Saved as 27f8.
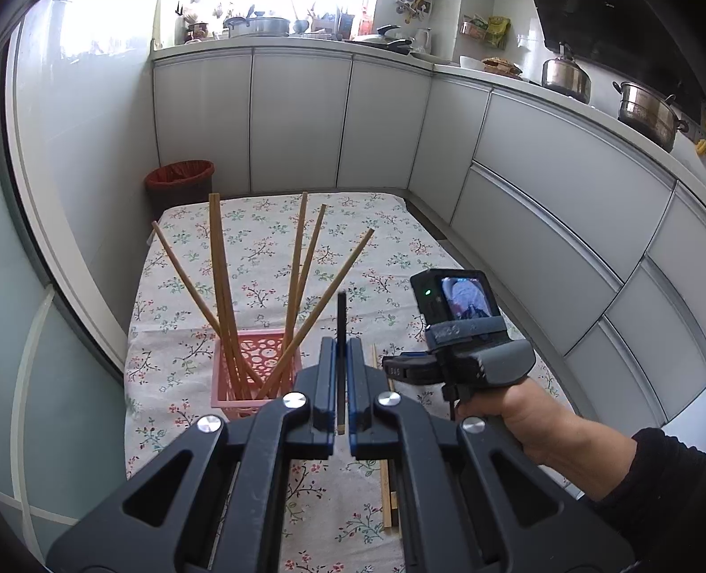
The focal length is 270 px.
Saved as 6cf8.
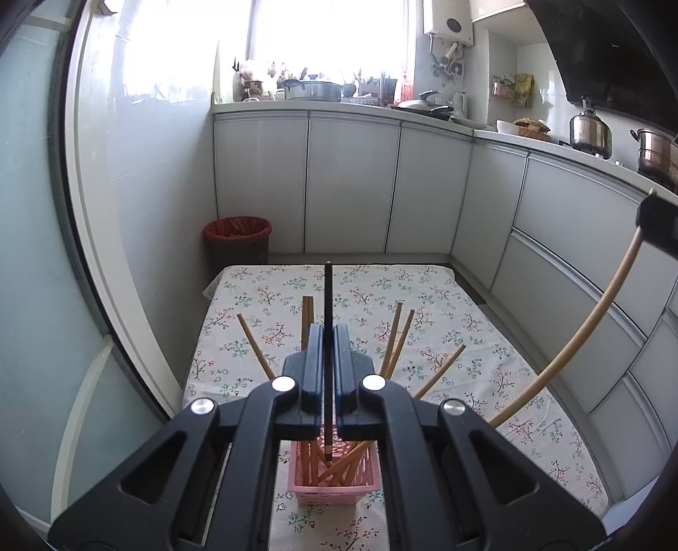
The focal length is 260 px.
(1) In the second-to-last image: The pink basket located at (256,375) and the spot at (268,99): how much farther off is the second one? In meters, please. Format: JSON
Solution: {"value_m": 0.597}
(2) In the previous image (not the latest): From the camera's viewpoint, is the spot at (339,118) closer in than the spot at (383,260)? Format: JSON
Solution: {"value": false}
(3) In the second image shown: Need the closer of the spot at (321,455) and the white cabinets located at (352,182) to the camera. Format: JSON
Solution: {"value": "spot at (321,455)"}
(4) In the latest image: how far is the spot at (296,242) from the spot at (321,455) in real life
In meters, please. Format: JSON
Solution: {"value_m": 1.043}
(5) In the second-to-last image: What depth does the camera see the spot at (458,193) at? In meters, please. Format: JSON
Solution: {"value_m": 1.040}
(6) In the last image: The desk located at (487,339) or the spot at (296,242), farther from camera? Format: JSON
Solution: {"value": "spot at (296,242)"}
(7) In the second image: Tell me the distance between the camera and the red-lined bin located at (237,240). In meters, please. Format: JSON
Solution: {"value_m": 0.838}
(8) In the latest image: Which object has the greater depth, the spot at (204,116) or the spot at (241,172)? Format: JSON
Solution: {"value": "spot at (241,172)"}
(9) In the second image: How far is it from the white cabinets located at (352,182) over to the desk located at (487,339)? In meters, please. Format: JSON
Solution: {"value_m": 0.848}
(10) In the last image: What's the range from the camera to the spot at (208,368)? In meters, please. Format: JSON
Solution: {"value_m": 0.360}
